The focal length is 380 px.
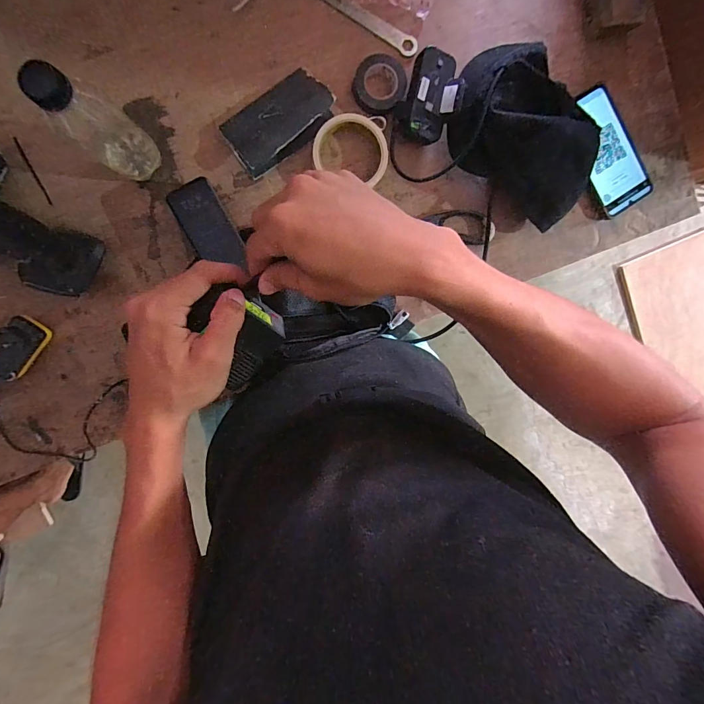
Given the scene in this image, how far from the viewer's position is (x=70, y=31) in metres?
0.40

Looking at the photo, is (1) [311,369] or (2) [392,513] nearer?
(2) [392,513]

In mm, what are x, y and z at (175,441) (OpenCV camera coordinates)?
(-137, 68, 290)

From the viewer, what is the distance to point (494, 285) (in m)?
0.24

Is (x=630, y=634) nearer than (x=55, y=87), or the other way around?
(x=630, y=634)

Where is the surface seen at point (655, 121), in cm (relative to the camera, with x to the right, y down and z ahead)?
(42.7, -32.7, 52.5)

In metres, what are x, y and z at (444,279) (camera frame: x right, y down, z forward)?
(0.056, -0.044, 0.228)

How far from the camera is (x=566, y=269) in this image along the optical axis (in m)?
1.52

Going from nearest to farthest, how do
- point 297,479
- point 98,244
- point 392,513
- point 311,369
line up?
point 392,513 → point 297,479 → point 311,369 → point 98,244

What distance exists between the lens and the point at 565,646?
0.523 ft

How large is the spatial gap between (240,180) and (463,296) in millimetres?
357

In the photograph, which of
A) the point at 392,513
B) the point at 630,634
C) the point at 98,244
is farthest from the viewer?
the point at 98,244

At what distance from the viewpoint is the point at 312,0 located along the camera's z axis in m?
0.42

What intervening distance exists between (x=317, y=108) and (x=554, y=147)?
28.3cm

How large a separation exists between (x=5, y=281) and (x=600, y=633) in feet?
1.98

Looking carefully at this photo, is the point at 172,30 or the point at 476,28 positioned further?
the point at 476,28

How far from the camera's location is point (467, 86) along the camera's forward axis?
439 mm

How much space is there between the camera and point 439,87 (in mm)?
439

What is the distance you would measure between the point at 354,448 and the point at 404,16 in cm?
52.5

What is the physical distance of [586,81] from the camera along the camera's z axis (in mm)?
500

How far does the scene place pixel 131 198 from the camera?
0.44 metres

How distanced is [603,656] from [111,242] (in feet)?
1.78

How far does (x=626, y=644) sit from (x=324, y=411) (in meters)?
0.23
